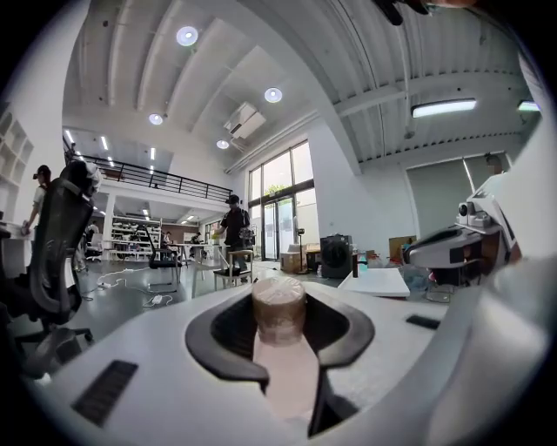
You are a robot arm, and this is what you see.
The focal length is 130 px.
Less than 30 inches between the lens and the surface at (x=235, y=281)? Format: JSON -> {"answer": false}
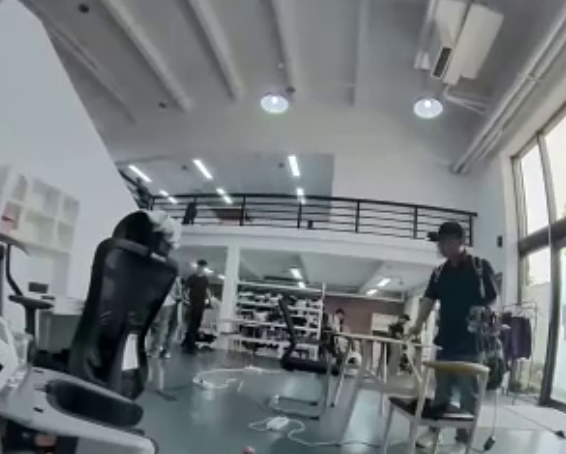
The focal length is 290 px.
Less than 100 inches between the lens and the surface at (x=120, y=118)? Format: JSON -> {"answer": false}
